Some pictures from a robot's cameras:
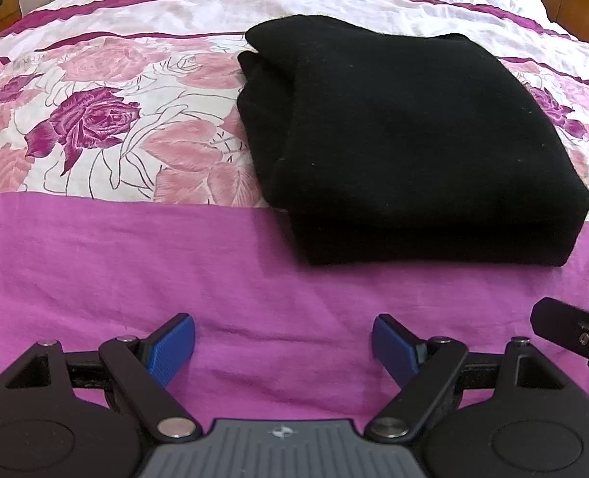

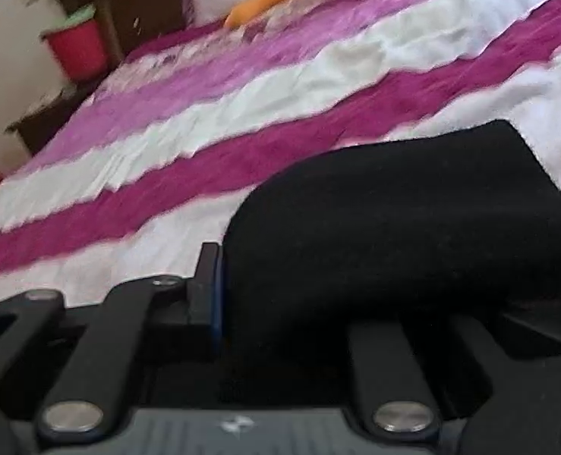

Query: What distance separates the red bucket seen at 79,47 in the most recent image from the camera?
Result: 79.0 in
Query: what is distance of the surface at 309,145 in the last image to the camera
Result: 22.9 in
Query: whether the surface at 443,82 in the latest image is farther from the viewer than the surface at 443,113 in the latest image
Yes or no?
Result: Yes
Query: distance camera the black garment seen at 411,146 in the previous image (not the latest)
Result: 6.3 in
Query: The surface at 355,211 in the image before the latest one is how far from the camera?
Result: 6.0 in
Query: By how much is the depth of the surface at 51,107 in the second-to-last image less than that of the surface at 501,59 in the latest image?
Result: 10.9 in
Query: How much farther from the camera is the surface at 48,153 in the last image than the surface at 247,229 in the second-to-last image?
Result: 43.7 in
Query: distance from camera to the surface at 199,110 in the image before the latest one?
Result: 9.2 in
